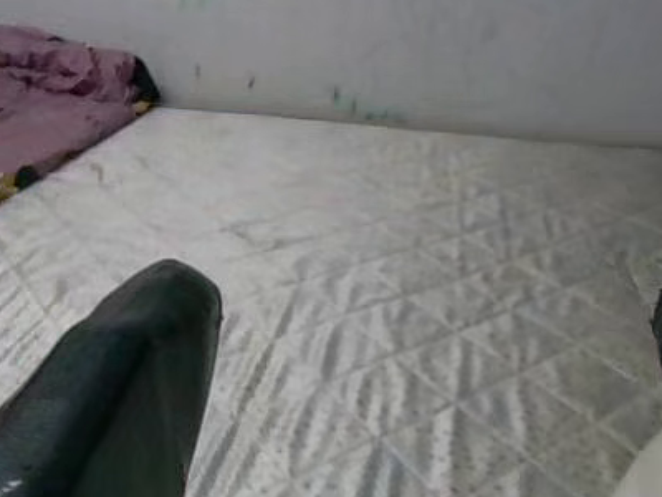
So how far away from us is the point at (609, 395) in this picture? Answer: 68.6 centimeters
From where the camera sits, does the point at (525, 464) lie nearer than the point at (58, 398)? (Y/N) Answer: N
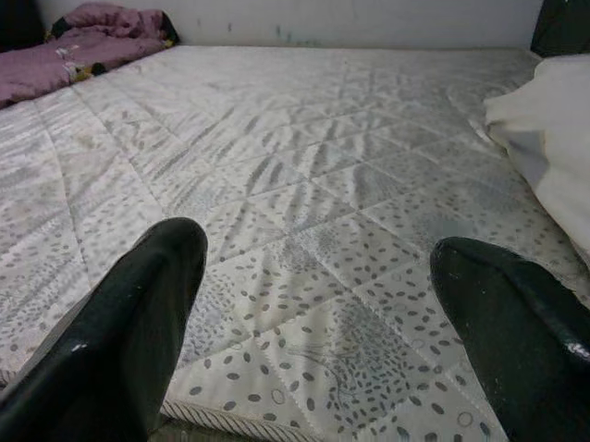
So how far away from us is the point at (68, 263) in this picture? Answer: 37.7 centimeters
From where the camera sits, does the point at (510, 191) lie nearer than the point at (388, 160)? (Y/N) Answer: Y
